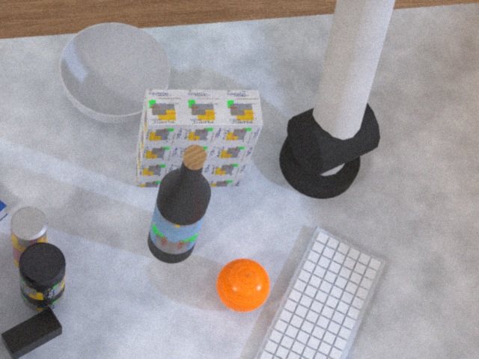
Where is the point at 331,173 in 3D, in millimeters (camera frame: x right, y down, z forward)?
(153, -11, 1679)

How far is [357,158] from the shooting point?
170.8 centimetres

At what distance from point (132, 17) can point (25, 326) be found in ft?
4.23

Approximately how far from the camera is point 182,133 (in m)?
1.50

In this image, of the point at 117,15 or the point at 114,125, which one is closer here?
the point at 114,125

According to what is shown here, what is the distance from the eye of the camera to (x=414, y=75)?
1850 mm

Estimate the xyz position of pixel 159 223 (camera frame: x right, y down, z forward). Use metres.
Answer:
(-0.120, 0.065, 1.500)

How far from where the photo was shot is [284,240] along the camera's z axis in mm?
1655

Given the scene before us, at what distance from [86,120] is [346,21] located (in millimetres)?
522

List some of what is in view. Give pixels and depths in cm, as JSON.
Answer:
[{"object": "can", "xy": [27, 229], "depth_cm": 144.4}, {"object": "bottle", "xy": [179, 209], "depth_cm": 143.2}]

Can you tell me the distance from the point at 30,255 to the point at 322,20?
0.74 meters

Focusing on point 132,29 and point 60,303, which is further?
point 132,29

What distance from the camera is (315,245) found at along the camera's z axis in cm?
164.1

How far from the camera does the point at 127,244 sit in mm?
1604

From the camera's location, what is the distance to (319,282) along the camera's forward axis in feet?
5.29

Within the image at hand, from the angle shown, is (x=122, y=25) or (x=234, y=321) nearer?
(x=234, y=321)

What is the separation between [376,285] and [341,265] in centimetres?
6.4

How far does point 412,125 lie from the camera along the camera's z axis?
1.80 metres
